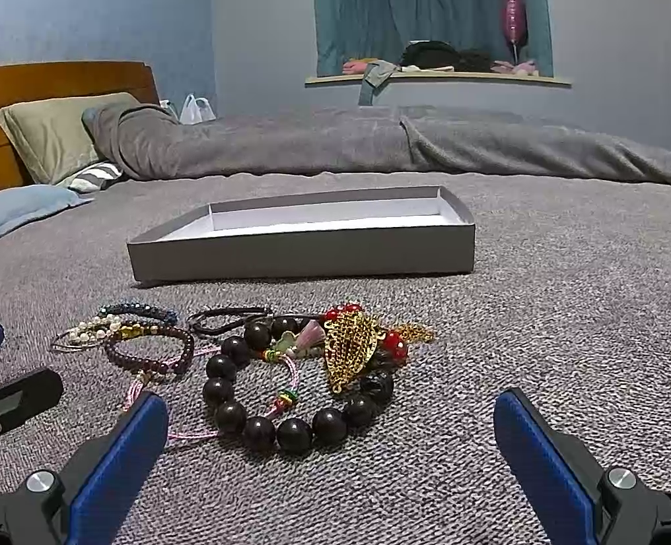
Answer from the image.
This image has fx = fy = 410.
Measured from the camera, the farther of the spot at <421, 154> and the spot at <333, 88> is the spot at <333, 88>.
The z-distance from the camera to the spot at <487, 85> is 210 centimetres.
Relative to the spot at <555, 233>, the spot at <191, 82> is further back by 185 centimetres.
